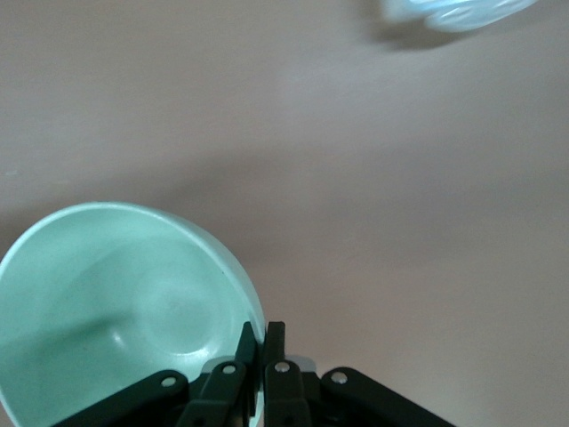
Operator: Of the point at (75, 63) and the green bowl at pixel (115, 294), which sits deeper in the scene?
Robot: The point at (75, 63).
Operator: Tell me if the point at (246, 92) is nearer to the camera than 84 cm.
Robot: Yes.
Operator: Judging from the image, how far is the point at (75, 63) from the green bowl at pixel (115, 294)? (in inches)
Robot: 11.0 in.
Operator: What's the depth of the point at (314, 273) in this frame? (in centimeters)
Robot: 39.6 cm.
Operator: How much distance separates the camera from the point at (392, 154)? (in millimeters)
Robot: 357 mm.
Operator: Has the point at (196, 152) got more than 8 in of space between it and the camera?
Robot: Yes.
